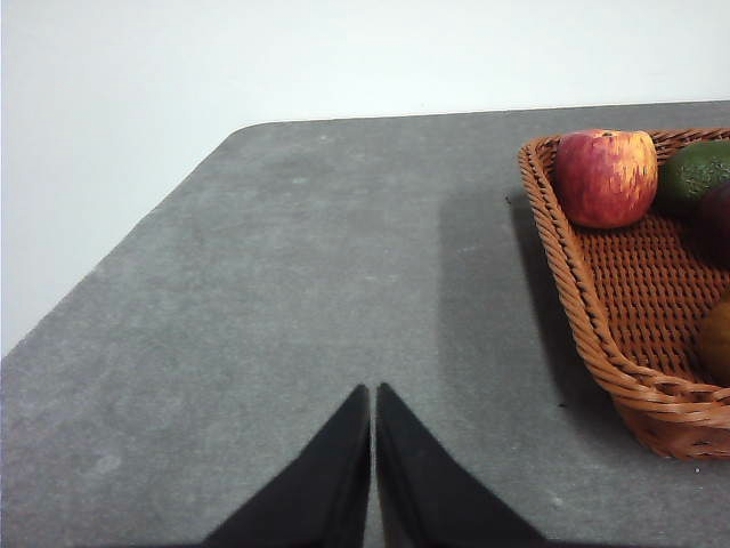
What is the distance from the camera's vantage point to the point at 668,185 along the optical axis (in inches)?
14.81

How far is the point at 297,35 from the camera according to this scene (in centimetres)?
66.8

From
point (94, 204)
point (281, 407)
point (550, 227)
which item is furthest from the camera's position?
point (94, 204)

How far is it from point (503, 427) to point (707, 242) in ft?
0.64

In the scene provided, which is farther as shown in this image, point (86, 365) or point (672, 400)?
point (86, 365)

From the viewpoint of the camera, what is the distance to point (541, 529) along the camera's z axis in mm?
213

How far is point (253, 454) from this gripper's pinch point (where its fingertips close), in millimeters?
156

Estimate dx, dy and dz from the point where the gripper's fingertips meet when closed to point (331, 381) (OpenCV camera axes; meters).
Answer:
(-0.025, 0.031, 0.170)

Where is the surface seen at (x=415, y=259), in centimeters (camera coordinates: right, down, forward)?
(3.2, -1.1, 39.6)

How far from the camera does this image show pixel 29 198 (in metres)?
0.80

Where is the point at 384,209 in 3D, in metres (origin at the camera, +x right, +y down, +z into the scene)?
(0.010, -0.060, 0.474)

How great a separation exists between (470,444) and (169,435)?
0.503ft

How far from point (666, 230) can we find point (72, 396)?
407 mm

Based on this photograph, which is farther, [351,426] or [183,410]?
[183,410]

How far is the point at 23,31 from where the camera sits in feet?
2.25

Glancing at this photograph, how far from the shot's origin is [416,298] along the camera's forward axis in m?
0.35

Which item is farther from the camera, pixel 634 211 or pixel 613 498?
pixel 634 211

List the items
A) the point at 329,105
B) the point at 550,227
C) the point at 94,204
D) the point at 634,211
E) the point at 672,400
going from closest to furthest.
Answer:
1. the point at 672,400
2. the point at 550,227
3. the point at 634,211
4. the point at 329,105
5. the point at 94,204

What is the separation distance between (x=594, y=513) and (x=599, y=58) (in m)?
0.61

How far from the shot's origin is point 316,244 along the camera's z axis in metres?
0.43

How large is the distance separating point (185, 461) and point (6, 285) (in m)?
0.81

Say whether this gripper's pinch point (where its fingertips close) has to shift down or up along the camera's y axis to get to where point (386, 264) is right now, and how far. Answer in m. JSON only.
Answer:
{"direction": "up", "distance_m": 0.038}

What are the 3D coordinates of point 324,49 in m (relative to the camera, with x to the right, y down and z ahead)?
(-0.064, -0.291, 0.673)

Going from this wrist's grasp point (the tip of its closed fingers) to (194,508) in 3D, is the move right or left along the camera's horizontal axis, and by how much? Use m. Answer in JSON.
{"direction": "left", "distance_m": 0.081}

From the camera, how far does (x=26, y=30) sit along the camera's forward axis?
685 mm

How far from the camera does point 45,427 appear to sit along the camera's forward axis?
0.28 meters

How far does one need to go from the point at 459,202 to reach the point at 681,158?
0.17 m
